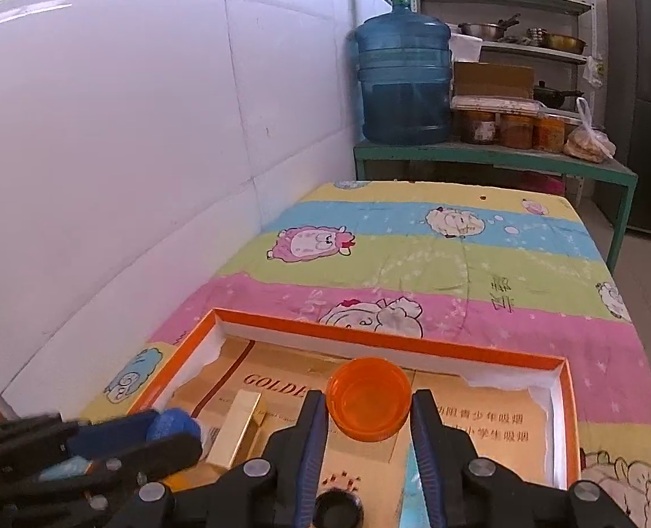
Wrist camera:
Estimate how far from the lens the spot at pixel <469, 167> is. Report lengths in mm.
~1299 millimetres
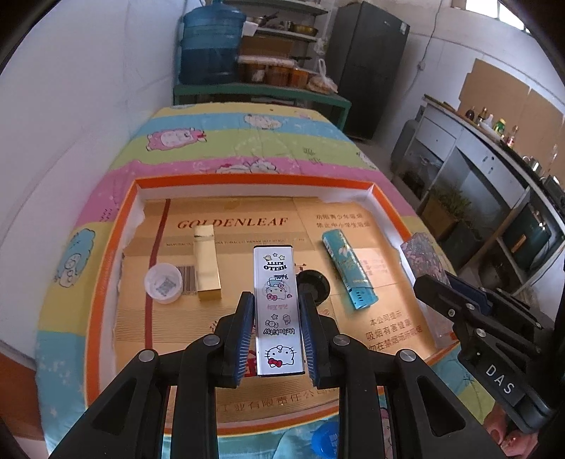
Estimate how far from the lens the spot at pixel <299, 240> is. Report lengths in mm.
~217 millimetres
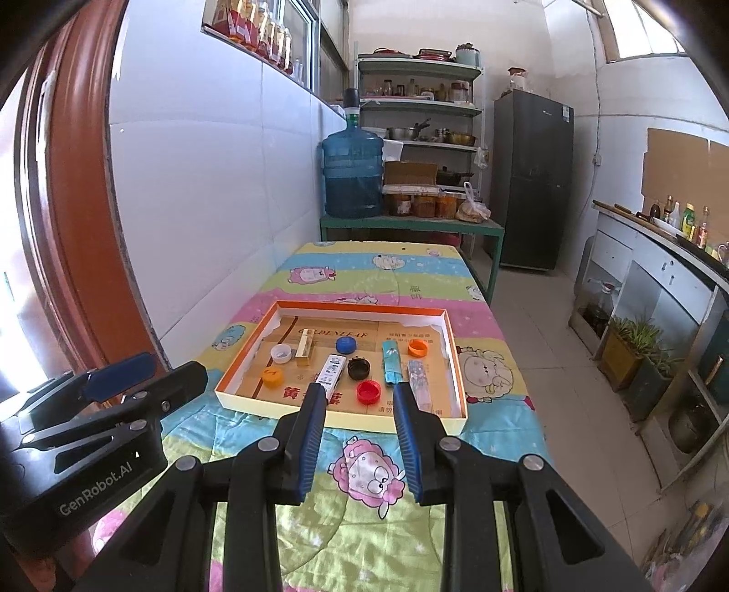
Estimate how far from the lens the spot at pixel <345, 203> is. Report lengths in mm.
~1148 millimetres
